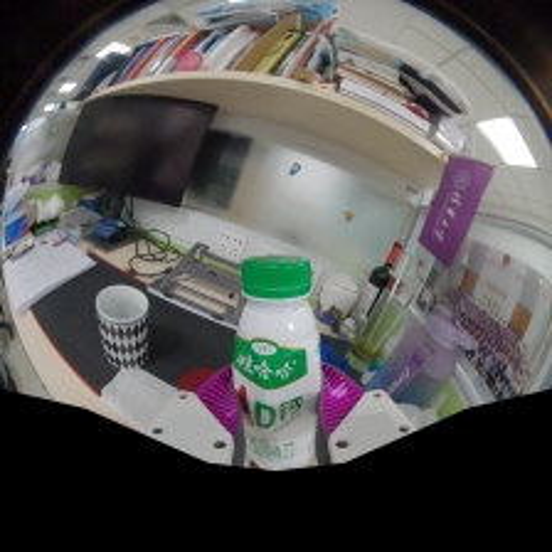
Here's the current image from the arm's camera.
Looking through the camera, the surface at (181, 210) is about 80 cm away.
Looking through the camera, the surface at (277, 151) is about 70 cm away.
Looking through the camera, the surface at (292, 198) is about 76 cm away.
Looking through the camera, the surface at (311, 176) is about 73 cm away.
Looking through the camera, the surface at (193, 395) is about 9 cm away.
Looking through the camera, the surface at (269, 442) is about 10 cm away.
